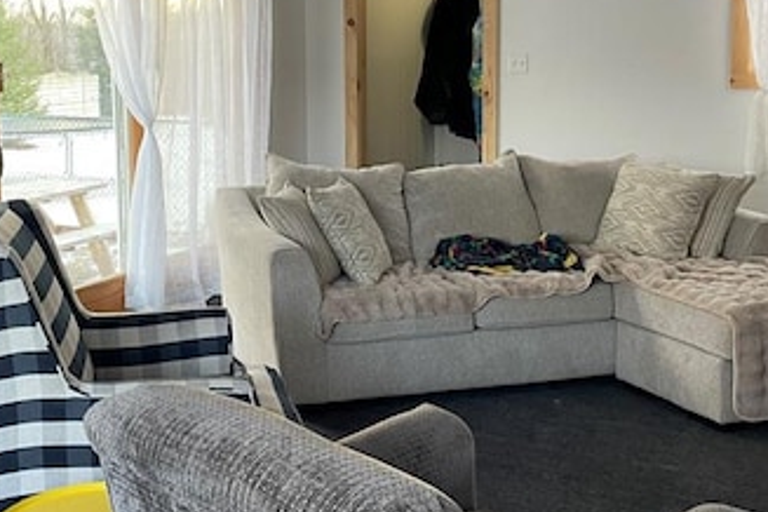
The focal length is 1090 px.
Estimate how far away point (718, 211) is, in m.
4.535
